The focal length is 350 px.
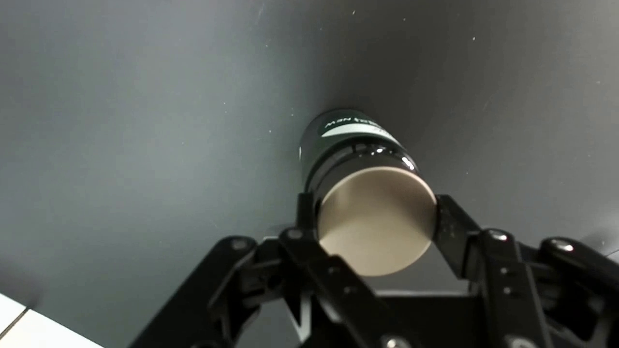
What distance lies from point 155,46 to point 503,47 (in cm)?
23.8

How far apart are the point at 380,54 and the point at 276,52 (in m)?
0.072

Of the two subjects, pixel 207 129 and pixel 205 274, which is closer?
pixel 205 274

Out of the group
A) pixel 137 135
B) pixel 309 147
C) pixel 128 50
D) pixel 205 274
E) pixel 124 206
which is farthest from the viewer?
pixel 124 206

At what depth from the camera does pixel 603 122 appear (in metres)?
0.274

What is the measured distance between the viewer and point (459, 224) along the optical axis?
13.7 cm

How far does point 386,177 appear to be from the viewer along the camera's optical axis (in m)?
0.149

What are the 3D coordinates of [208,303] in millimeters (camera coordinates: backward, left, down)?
(-88, 26, 32)

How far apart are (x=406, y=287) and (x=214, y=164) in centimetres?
20.1

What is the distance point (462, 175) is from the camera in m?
0.282

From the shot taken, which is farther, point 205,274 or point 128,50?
point 128,50

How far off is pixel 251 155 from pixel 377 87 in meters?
0.105

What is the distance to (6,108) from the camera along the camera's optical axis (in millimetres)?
243

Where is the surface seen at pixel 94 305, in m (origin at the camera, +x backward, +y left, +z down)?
(-0.311, 0.190, 0.114)

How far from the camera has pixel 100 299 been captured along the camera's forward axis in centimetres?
30.8

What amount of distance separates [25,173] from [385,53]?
0.274m

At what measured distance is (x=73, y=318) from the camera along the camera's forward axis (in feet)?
1.033

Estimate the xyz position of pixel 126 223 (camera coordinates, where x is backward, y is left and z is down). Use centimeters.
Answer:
(-28.1, 14.7, 3.8)

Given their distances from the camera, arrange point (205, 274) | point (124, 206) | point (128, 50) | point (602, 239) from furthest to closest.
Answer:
1. point (602, 239)
2. point (124, 206)
3. point (128, 50)
4. point (205, 274)

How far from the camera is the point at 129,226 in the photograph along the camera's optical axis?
28.3 centimetres

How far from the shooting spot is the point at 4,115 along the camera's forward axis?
0.801 ft

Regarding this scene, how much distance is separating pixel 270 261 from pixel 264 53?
0.548 feet

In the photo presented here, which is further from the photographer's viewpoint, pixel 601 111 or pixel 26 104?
pixel 601 111
